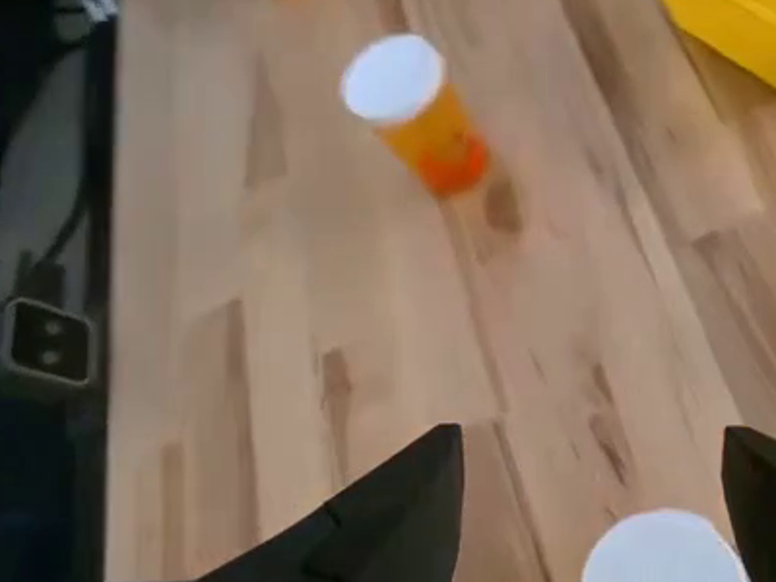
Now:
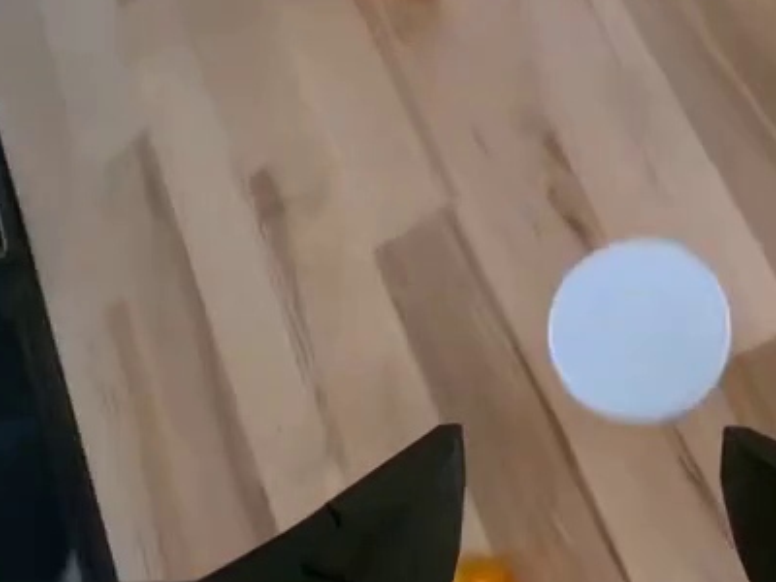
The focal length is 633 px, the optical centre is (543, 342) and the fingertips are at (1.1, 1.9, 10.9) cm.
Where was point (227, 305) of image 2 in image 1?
[277, 467]
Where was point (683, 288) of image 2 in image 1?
[709, 570]
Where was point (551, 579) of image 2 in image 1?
out of view
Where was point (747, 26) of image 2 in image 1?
out of view
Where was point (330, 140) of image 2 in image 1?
[402, 337]
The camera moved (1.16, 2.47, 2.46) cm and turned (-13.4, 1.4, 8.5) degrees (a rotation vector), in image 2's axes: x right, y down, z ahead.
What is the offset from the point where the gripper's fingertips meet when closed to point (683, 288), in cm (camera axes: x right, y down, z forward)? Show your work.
Same point in image 1: (709, 570)
Lens distortion: small
Without the rotation = (709, 570) rotated by (13.4, -1.4, -8.5) degrees = (704, 389)
Disparity in y = 389 - 288 = 101 px
Pixels from centre = 389 - 342 = 47 px
Depth = (focal length * move down - pixels from centre * move ahead) / disparity = (633 * 2.47 - 47 * 2.46) / 101 = (1563.51 - 115.62) / 101 = 1447.89 / 101 = 14.3 cm
Right of the camera = (x - centre x) * depth / focal length = (683 - 543) * 14.3 / 633 = 3.2 cm
Down from the camera = (y - centre y) * depth / focal length = (288 - 342) * 14.3 / 633 = -1.2 cm
From the fingertips = (right, down, depth) - fingertips = (3.2, -1.2, 14.3) - (1.1, 1.9, 10.9) = (2.1, -3.1, 3.4) cm
Between the fingers? no
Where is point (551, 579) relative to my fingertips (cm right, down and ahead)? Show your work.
Same point in image 1: out of view, so can't triangulate
Estimated depth: about 22.2 cm
Right of the camera = (x - centre x) * depth / focal length = (551 - 543) * 22.2 / 633 = 0.3 cm
Down from the camera = (y - centre y) * depth / focal length = (579 - 342) * 22.2 / 633 = 8.3 cm
From the fingertips = (right, down, depth) - fingertips = (0.3, 8.3, 22.2) - (1.1, 1.9, 10.9) = (-0.8, 6.4, 11.3) cm
Between the fingers? no
